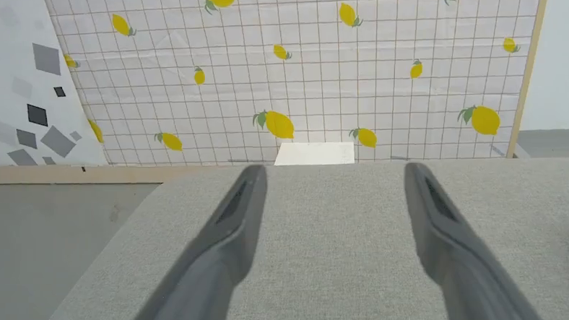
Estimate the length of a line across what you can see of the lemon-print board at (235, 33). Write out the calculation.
Physical size ≈ 124.3 cm
Endpoints: (58, 33), (536, 33)
Size in pixels = 536 - 58 = 478 px
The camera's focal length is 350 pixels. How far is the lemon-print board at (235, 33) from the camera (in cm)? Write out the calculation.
Distance = focal length × physical size / size in pixels = 350 × 124.3 / 478 = 91.0 cm
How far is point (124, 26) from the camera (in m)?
0.908
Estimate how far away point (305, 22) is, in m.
0.884
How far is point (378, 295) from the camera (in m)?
0.312
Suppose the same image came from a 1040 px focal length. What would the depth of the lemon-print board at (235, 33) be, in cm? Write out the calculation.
Distance = focal length × physical size / size in pixels = 1040 × 124.3 / 478 = 270.4 cm
